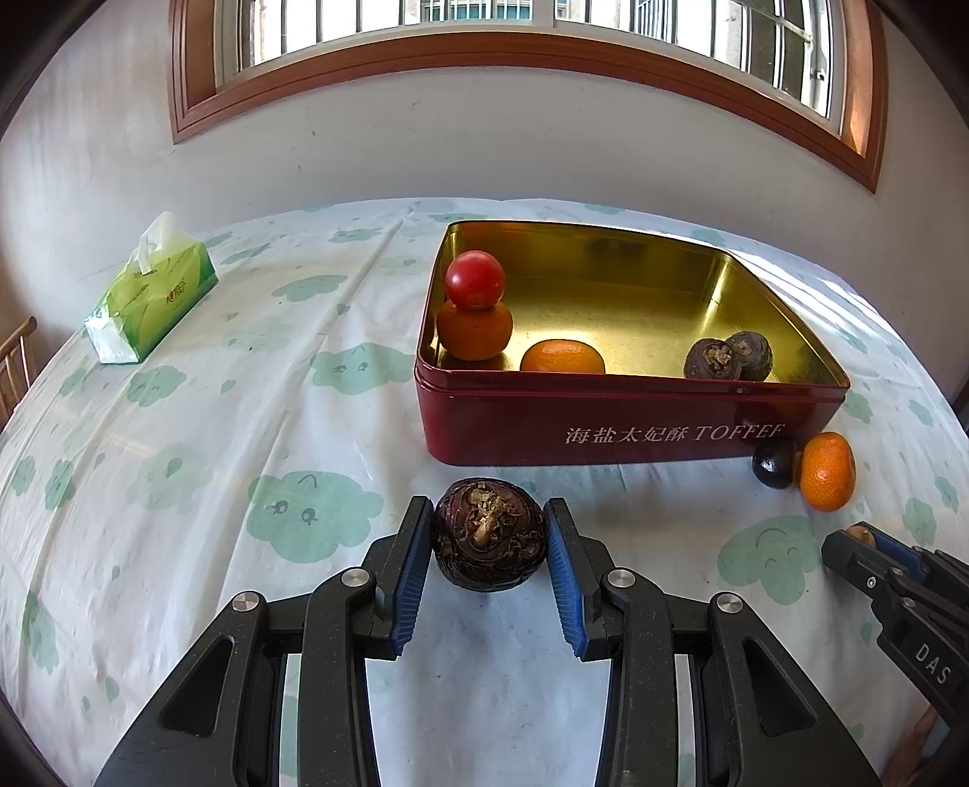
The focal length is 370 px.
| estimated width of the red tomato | 1.2 inches. |
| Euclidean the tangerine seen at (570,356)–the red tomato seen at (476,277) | 2.3 inches. |
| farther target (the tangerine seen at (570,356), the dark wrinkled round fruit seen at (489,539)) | The tangerine. |
